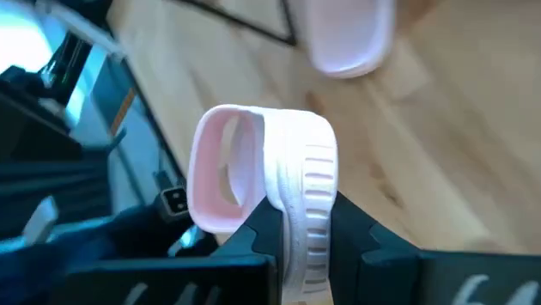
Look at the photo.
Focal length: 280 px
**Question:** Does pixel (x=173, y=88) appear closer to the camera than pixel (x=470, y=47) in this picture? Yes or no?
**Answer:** No

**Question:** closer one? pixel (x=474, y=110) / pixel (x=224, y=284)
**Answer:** Pixel (x=224, y=284)

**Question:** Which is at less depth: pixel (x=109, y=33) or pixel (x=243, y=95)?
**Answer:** Pixel (x=243, y=95)

